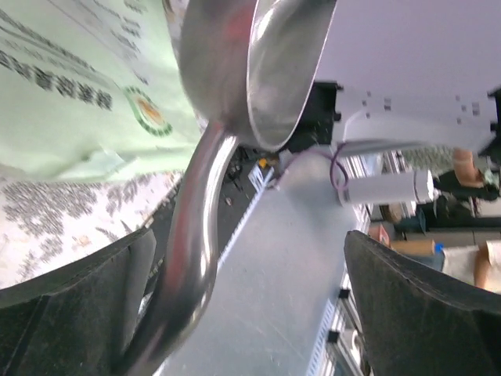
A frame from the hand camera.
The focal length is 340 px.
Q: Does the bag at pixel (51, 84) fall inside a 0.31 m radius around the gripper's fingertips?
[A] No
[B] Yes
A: B
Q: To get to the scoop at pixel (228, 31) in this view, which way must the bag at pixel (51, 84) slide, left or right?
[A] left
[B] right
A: B
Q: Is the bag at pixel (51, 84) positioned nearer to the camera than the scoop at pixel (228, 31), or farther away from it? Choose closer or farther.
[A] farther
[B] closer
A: A
